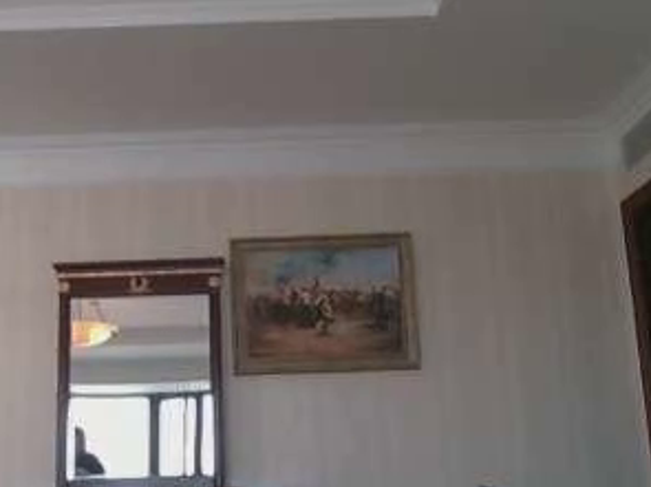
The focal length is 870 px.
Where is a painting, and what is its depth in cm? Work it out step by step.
Location: (323, 305)
Opposite edges: (235, 306), (414, 301)
Size in the image = √((414 - 235)² + (306 - 301)²) = 179 px
Real size ≈ 78.9 cm
Depth = focal length · real size / size in the image = 870 · 78.9 / 179 = 383.5 cm
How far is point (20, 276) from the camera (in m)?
3.909
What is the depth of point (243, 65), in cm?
338.1
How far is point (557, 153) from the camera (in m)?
3.990
